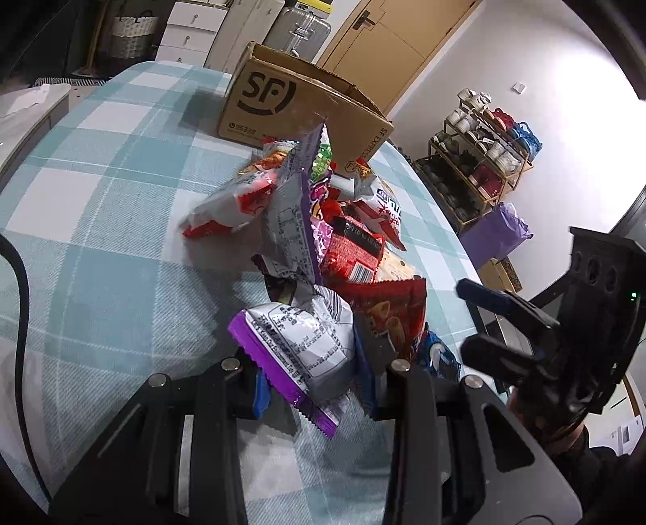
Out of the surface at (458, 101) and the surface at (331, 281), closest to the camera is the surface at (331, 281).
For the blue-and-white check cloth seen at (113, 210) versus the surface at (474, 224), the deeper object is the surface at (474, 224).
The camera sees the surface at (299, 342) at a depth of 9 centimetres.
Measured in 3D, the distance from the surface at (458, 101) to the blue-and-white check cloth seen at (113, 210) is 237 centimetres.
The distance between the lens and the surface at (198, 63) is 106 centimetres.
